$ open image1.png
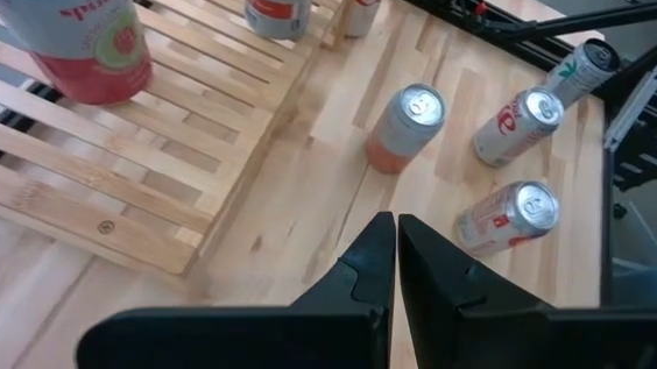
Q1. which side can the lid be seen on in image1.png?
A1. right

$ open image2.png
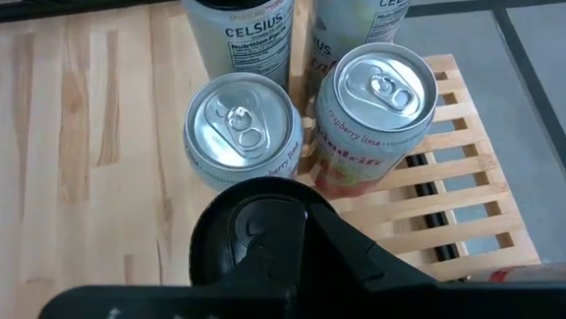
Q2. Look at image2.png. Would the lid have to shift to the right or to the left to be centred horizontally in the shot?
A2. left

